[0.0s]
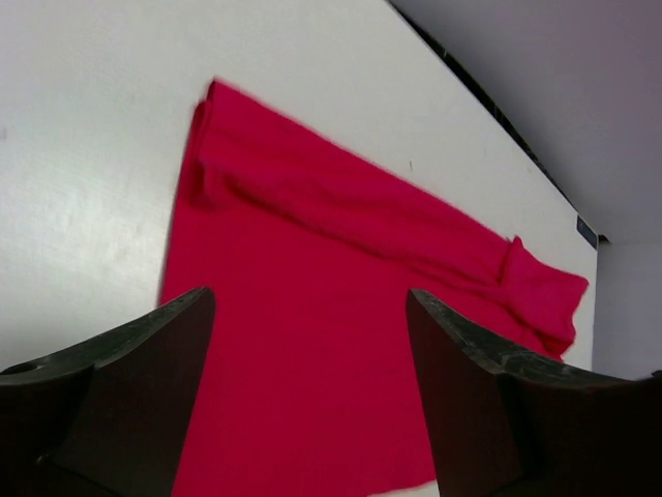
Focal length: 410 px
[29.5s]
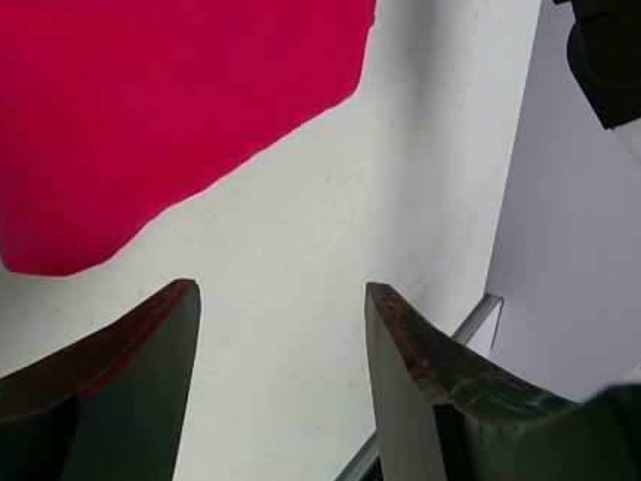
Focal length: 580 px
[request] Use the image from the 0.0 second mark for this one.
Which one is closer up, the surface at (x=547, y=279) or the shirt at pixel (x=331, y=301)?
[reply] the shirt at pixel (x=331, y=301)
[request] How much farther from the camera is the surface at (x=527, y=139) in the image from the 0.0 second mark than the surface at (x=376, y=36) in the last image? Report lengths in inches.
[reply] 13.6 inches
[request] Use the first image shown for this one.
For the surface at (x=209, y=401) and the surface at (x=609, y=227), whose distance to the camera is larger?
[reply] the surface at (x=609, y=227)
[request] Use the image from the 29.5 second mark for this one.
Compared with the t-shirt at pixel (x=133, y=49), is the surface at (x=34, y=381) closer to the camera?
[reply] yes
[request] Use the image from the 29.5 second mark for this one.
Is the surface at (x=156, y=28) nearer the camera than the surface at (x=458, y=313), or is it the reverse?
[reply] the surface at (x=156, y=28)
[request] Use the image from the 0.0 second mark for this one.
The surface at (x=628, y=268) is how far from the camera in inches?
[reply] 33.5 inches
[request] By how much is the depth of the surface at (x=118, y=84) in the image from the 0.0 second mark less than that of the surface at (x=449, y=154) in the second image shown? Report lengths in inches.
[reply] 8.6 inches
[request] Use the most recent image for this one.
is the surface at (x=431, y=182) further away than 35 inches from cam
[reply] no
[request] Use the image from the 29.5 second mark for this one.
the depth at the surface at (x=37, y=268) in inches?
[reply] 6.1 inches
